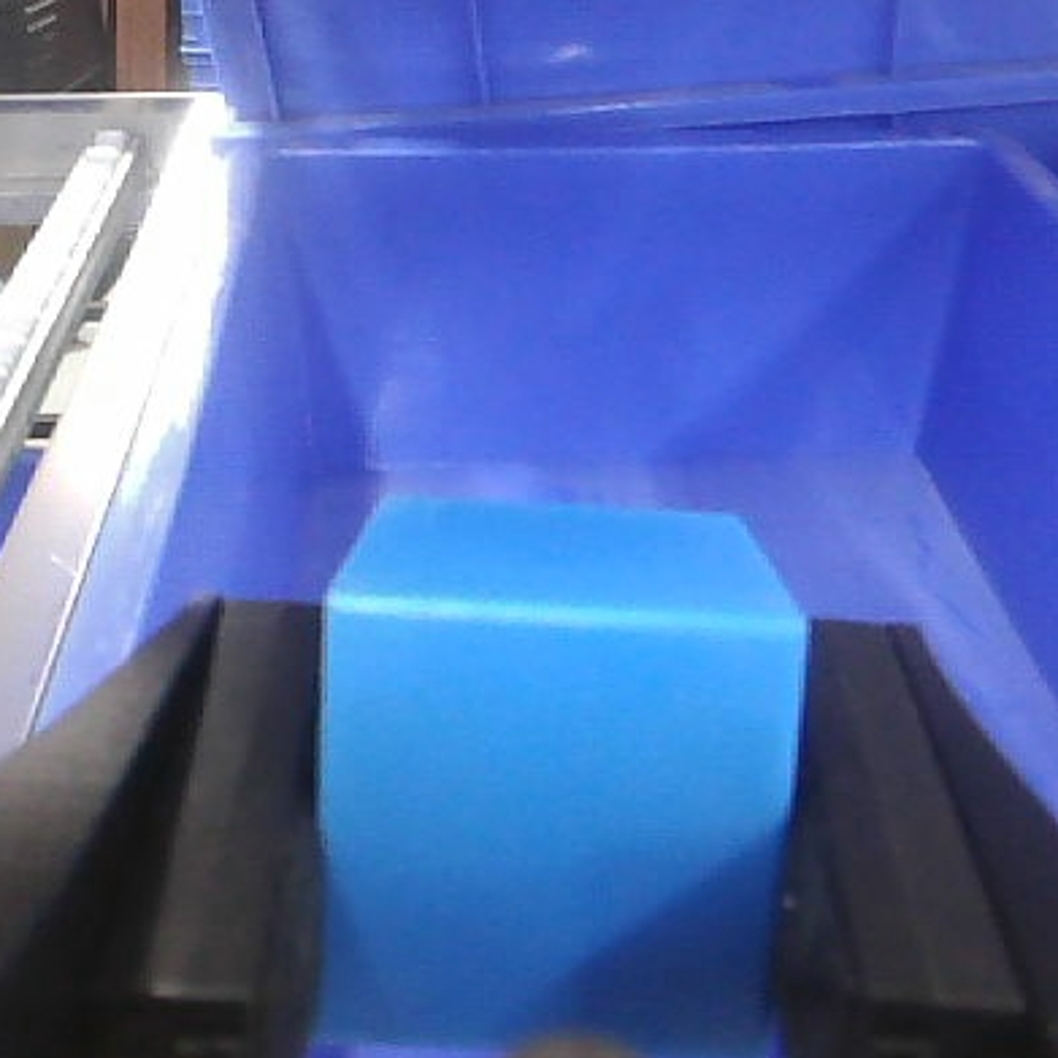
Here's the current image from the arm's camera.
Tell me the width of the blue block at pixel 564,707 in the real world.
3.4 cm.
